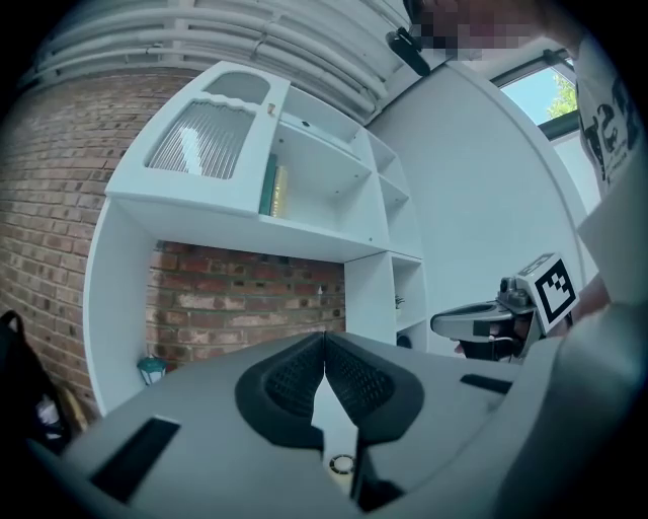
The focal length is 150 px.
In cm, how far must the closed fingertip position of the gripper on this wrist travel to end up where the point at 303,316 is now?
56.3

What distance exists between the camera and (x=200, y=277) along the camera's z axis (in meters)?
0.447

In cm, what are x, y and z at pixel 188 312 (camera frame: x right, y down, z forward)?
(-45.2, 18.4, 40.2)

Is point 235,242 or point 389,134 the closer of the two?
point 235,242

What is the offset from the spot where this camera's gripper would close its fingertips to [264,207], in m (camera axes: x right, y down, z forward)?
(-0.158, -0.184, 0.260)

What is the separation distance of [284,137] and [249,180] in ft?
0.905

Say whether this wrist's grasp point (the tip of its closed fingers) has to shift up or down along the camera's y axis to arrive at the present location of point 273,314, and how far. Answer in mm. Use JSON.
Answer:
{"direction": "down", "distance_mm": 168}

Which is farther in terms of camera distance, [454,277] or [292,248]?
[454,277]

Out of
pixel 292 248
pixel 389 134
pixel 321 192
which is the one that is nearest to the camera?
pixel 292 248

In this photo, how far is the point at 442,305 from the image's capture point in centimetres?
67.8

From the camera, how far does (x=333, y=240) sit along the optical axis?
0.400 metres

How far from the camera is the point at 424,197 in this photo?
835 millimetres

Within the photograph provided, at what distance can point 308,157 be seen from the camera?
1.623 ft

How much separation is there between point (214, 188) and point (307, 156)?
38.0 centimetres

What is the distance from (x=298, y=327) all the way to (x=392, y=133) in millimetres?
1659

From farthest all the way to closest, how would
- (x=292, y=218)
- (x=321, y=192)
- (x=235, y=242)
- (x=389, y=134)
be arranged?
(x=389, y=134), (x=321, y=192), (x=292, y=218), (x=235, y=242)

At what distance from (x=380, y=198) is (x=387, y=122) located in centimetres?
129.9

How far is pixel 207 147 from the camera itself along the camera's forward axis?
0.765ft

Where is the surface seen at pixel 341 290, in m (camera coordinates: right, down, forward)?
(0.095, 0.165, 0.767)

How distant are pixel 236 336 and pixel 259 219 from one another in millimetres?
445

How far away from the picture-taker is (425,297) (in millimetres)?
605

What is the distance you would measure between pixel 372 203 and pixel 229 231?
0.494 meters

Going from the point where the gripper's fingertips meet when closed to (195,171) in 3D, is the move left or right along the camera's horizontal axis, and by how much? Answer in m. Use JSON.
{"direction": "left", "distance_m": 0.248}

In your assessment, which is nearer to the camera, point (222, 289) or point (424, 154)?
point (222, 289)

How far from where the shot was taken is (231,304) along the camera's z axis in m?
0.488

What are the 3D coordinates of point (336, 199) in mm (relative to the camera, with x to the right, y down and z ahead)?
(68, -299, 744)

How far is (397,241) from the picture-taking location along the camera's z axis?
0.765m
